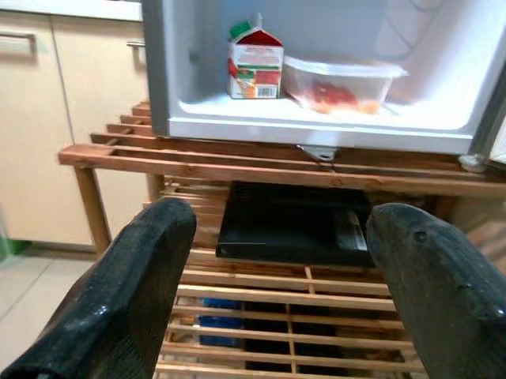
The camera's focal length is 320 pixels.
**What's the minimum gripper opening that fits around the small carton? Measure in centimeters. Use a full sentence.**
The small carton is approximately 7.4cm in width.

